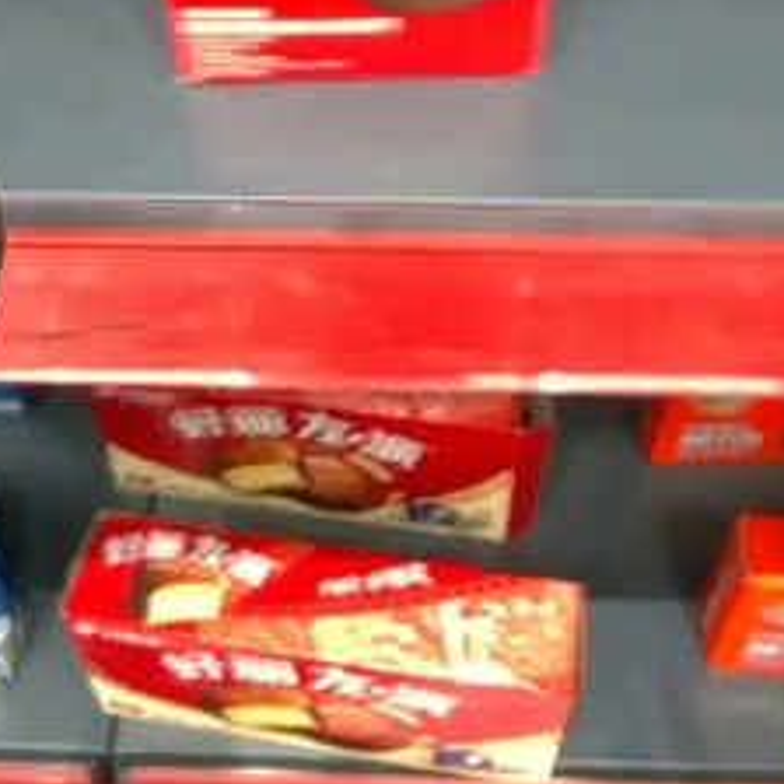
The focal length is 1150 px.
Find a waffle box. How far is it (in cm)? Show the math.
Location: (397, 659)
Edges: (64, 608), (576, 688)
Apparent span = sqrt((576 - 64)^2 + (688 - 608)^2) = 518 px
Actual span: about 22.9 cm
Depth = focal length * actual span / apparent span = 1150 * 22.9 / 518 = 50.8 cm
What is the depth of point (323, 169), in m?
0.278
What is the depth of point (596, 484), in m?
0.661
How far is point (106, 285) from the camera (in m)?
0.274
